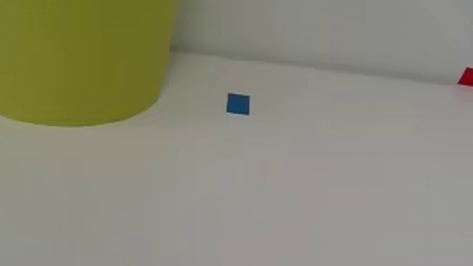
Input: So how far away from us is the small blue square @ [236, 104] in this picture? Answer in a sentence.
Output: From where the picture was taken, the small blue square @ [236, 104] is about 498 mm away.
